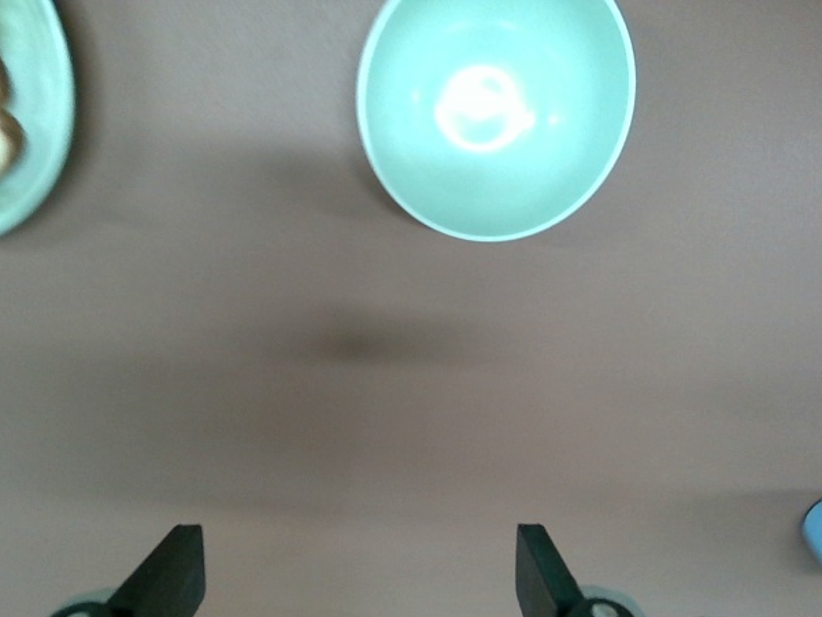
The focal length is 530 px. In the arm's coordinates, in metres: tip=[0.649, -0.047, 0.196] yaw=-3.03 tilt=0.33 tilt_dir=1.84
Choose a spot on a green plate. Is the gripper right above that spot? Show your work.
Green plate: at (21, 180)
Spot straight below the gripper: (360, 306)
Offset right in the picture ≈ -0.185 m
Offset up in the picture ≈ 0.088 m
Picture right, in the arm's axes = (cos(yaw), sin(yaw)) = (cos(-3.03), sin(-3.03)) = (-0.994, -0.111)
Picture up, in the arm's axes = (-sin(yaw), cos(yaw)) = (0.111, -0.994)
Move = offset right × picture right + offset up × picture up = -0.185 × (-0.994, -0.111) + 0.088 × (0.111, -0.994) = (0.194, -0.067) m
Target = tip + move = (0.649, -0.047) + (0.194, -0.067) = (0.843, -0.114) m
Length of the move = √(0.194² + (-0.067)²) = 0.205 m
Lined up (within 0.02 m)? 0.205 ≥ 0.02, so no
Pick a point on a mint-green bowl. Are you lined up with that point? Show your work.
Mint-green bowl: at (496, 118)
Spot straight below the gripper: (360, 306)
Offset right in the picture ≈ 0.082 m
Offset up in the picture ≈ 0.113 m
Picture right, in the arm's axes = (cos(yaw), sin(yaw)) = (cos(-3.03), sin(-3.03)) = (-0.994, -0.111)
Picture up, in the arm's axes = (-sin(yaw), cos(yaw)) = (0.111, -0.994)
Move = offset right × picture right + offset up × picture up = 0.082 × (-0.994, -0.111) + 0.113 × (0.111, -0.994) = (-0.069, -0.121) m
Target = tip + move = (0.649, -0.047) + (-0.069, -0.121) = (0.580, -0.168) m
Length of the move = √((-0.069)² + (-0.121)²) = 0.139 m
Lined up (within 0.02 m)? 0.139 ≥ 0.02, so no
